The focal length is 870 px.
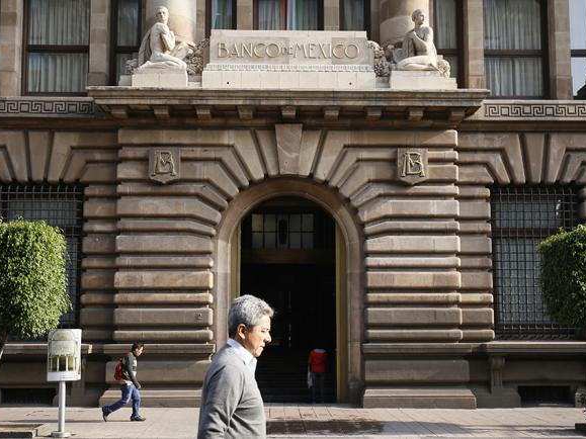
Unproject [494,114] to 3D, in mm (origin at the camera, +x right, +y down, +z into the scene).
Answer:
(5202, -2706, 22477)

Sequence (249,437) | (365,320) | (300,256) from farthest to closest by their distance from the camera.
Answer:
(300,256)
(365,320)
(249,437)

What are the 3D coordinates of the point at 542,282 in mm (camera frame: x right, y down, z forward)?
(5390, 1364, 18757)

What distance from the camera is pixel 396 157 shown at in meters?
21.9

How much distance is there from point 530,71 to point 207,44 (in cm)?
914

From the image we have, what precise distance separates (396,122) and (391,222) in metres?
2.53

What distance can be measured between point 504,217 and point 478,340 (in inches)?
132

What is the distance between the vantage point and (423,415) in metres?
19.8

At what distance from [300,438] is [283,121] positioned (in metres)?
8.62

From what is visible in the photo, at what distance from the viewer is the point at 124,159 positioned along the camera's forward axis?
21.8 meters

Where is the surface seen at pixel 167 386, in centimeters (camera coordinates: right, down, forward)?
(-304, 405, 2112)

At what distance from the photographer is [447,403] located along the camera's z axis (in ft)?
68.9

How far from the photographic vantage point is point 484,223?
2206 cm

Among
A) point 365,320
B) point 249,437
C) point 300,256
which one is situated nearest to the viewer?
point 249,437

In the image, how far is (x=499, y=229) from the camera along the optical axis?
22585 mm

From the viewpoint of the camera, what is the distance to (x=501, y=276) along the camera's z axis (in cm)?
2249

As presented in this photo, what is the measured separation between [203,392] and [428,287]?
52.3 ft

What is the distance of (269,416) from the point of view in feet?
64.9

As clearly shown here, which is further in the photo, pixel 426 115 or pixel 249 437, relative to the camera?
pixel 426 115

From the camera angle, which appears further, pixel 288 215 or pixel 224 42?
pixel 288 215

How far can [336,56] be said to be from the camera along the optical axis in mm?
22102

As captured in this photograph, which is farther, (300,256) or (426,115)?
(300,256)

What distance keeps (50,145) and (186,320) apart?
5822 millimetres
